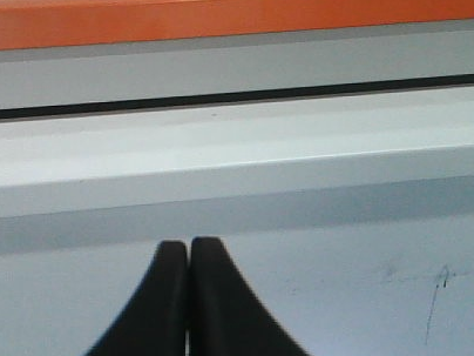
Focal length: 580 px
(1) How far is the orange bar from where the fingertips are, in millimetres?
Solution: ~202 millimetres
